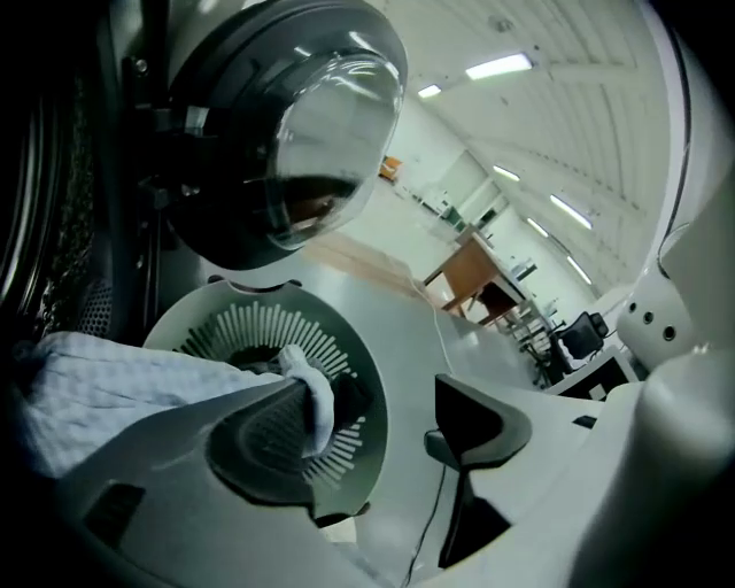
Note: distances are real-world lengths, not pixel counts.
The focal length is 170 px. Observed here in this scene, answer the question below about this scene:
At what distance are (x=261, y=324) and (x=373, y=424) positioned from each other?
0.928 ft

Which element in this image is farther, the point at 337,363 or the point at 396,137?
the point at 396,137

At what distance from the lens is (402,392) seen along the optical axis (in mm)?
555

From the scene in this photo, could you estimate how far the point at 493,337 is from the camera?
4.524 feet

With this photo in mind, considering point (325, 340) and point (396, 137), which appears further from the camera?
point (396, 137)

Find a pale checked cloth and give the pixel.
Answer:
(125, 391)

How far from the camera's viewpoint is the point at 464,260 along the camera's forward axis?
3.662ft

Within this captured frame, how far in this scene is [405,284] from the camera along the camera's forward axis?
1.243m

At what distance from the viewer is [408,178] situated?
15.456 ft

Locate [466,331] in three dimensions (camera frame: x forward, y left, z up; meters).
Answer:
(1.126, -0.669, -0.271)

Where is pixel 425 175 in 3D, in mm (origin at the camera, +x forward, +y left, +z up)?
(4649, -1649, 3653)

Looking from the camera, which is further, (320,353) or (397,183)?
(397,183)

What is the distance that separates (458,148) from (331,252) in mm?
5833

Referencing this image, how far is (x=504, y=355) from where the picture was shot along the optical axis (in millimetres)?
1288

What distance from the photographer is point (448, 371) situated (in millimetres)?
757

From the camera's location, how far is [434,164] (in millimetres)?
4407

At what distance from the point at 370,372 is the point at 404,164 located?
5.796 metres

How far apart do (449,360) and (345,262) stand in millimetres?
787
